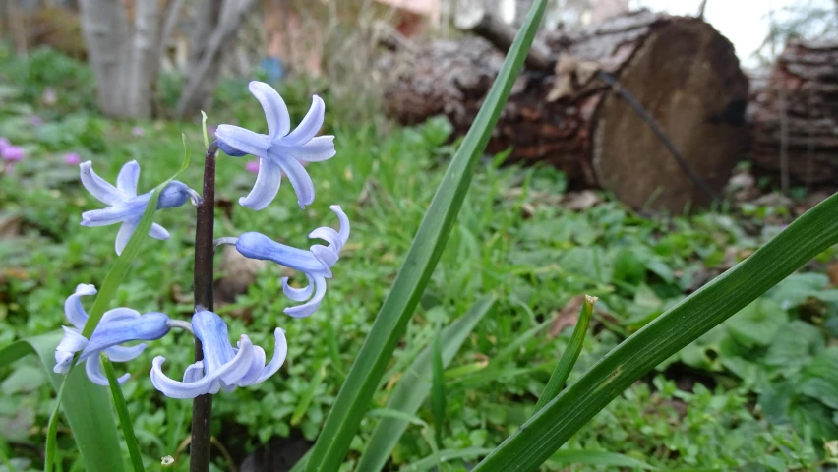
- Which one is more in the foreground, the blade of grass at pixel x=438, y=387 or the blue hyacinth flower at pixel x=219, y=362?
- the blue hyacinth flower
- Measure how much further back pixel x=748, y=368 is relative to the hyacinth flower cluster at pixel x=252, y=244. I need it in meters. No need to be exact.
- 0.11 m
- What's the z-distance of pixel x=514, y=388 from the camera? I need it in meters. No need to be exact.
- 0.32 m
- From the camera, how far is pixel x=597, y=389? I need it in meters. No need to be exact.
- 0.19 m
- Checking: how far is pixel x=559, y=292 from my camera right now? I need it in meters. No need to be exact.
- 0.38 m
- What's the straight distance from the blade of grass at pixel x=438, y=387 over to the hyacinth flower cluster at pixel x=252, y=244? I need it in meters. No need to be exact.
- 0.11 m
